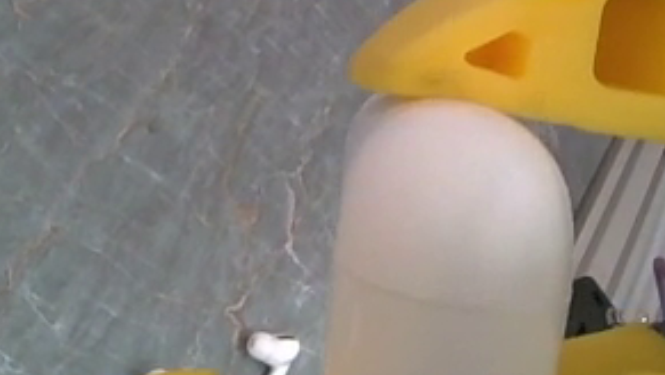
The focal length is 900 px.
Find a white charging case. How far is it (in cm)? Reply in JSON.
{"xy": [444, 350], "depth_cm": 7.3}
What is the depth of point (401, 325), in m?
0.073
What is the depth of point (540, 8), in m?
0.090
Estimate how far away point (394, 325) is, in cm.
7.4
